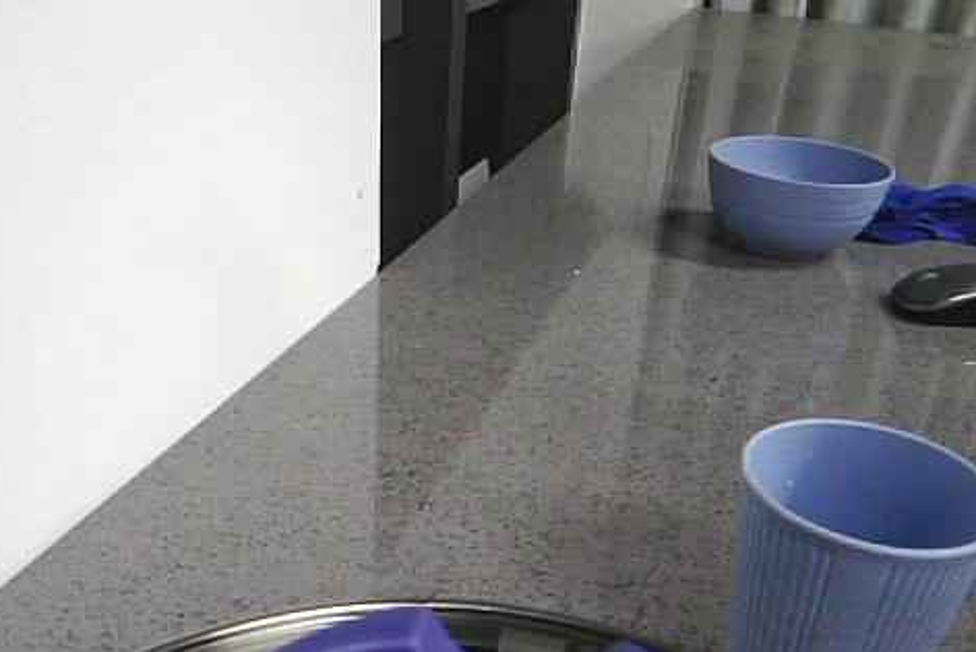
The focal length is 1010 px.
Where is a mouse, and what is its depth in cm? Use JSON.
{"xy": [962, 294], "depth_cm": 71.0}
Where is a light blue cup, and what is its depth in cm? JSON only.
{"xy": [888, 568], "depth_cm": 30.6}
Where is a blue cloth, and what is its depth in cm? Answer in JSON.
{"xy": [958, 212], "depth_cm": 89.4}
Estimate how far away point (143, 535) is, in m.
0.438
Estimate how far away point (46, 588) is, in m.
0.401
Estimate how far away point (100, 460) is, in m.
0.458
